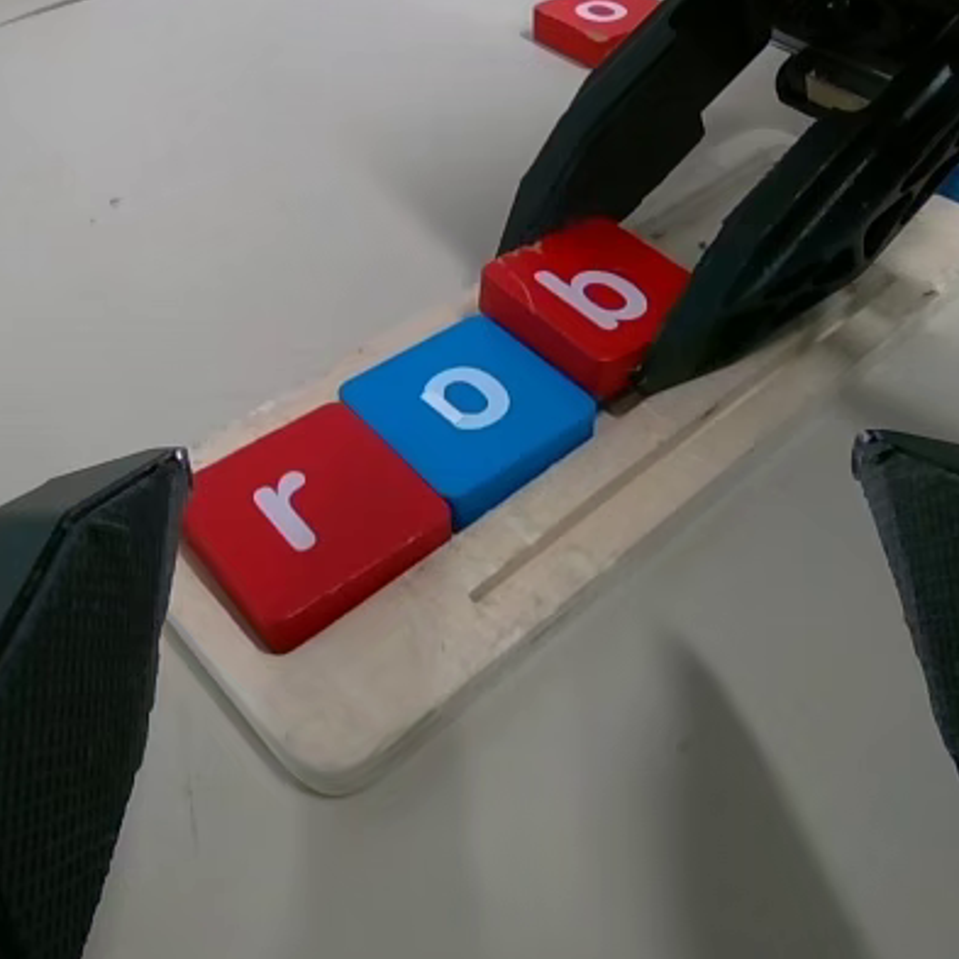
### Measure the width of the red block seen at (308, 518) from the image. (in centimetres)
3.3cm

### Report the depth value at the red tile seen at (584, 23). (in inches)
9.9in

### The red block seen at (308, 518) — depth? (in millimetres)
139mm

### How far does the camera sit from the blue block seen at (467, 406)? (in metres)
0.154m

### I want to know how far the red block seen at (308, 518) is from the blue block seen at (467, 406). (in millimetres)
32mm

